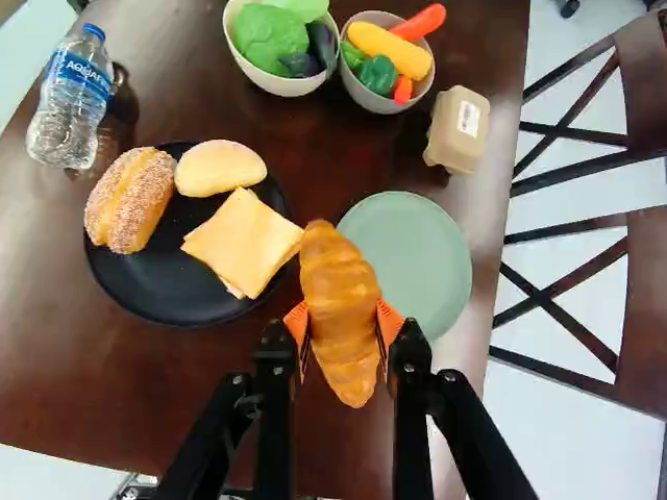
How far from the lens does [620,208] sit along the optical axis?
164.0 centimetres

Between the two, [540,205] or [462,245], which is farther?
[540,205]

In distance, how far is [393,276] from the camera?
404mm

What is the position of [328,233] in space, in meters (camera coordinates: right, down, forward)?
(-0.010, -0.020, 0.185)

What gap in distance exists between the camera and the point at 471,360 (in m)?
0.427

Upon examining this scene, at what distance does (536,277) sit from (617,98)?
177.0cm

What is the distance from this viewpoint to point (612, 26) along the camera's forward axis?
1979 millimetres

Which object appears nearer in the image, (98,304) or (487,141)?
(98,304)

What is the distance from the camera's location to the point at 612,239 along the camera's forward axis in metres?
1.562

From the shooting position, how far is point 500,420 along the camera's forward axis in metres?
1.200

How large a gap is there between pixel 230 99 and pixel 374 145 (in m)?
0.241

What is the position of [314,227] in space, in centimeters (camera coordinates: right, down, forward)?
(-2.1, -2.5, 18.6)

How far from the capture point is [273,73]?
0.344 m

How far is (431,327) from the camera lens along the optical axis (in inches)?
16.04

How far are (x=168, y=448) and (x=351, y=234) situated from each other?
371 millimetres

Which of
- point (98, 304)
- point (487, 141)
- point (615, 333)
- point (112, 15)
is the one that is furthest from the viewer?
point (615, 333)

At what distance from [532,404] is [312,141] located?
1.626m

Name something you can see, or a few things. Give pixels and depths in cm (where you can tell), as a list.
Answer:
- tan carton (456,130): 40.5 cm
- water bottle (71,104)
- sugared bun (130,200): 27.9 cm
- black plate (156,297): 31.8 cm
- croissant (340,297): 16.3 cm
- round bun (220,168): 31.5 cm
